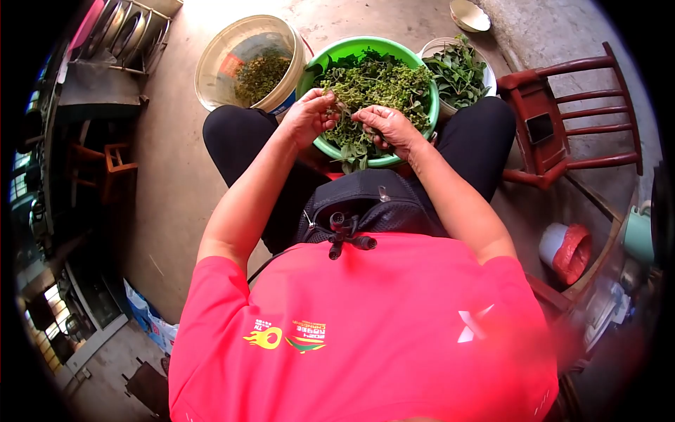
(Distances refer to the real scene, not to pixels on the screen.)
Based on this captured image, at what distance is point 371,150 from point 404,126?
175 millimetres

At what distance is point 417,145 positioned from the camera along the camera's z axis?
0.336 meters

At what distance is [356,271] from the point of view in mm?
212

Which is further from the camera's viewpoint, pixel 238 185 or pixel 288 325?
pixel 238 185

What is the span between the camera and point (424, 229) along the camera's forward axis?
0.275 meters

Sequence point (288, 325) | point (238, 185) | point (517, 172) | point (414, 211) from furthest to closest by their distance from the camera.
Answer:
point (517, 172) > point (238, 185) > point (414, 211) > point (288, 325)

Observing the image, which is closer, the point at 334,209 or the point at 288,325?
the point at 288,325

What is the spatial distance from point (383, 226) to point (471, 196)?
0.165 m

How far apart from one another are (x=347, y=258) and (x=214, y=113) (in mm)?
374

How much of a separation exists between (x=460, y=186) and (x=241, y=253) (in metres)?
0.358

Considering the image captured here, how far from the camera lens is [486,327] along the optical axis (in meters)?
0.146

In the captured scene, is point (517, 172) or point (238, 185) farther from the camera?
point (517, 172)

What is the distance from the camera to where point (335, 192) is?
1.025ft

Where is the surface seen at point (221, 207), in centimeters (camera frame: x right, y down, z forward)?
(-17.8, -1.1, 29.2)

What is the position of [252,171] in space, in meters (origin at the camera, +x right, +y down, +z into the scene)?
(-0.137, -0.067, 0.315)

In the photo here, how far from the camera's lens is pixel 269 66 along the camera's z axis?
57.4 cm

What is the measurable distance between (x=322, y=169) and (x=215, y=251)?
54.7 cm

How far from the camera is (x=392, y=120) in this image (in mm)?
337

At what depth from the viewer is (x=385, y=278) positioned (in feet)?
0.665

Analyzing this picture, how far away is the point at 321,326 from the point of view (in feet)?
0.556

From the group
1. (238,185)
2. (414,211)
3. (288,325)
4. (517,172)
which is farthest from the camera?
(517,172)

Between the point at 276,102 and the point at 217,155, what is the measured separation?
203mm

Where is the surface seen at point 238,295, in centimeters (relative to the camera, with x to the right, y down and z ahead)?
(-11.3, 9.0, 21.1)
